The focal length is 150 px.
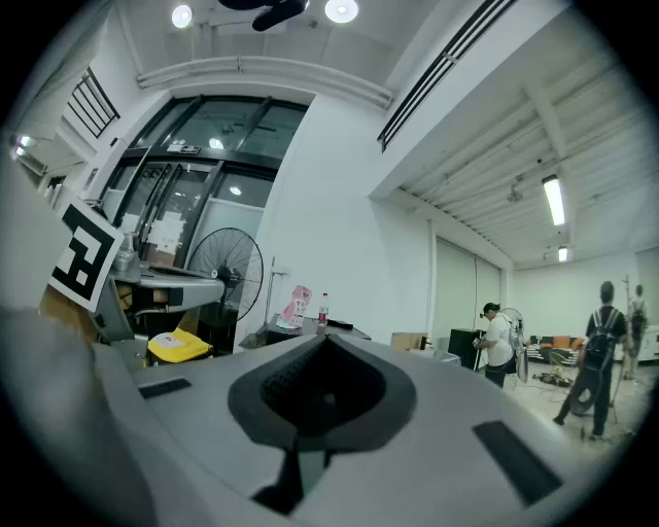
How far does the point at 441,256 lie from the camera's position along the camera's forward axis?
241.3 cm

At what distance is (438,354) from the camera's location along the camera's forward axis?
162.7 centimetres

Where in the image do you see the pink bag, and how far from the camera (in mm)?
(298, 304), 875 mm

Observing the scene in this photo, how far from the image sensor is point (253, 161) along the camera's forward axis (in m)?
1.84

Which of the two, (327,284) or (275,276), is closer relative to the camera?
(275,276)

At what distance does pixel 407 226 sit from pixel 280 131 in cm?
272.6

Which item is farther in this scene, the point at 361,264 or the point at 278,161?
the point at 278,161

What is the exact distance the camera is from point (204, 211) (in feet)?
5.46

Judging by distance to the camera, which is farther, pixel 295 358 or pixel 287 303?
pixel 287 303

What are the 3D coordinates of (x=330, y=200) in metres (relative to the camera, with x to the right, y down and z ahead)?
(-0.005, -0.732, 1.774)

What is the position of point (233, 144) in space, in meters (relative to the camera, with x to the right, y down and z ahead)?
(-1.525, -1.840, 1.858)

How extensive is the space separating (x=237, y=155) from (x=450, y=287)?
4086 mm

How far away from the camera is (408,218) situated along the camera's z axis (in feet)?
6.83

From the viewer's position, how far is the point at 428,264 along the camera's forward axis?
6.798 feet

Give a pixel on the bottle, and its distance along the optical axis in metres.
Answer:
[323, 306], 1.060 metres

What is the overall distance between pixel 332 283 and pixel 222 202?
177.5cm

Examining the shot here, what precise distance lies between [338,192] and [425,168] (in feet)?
3.70

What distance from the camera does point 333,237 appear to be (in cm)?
171.6

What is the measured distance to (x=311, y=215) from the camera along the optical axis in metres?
1.68
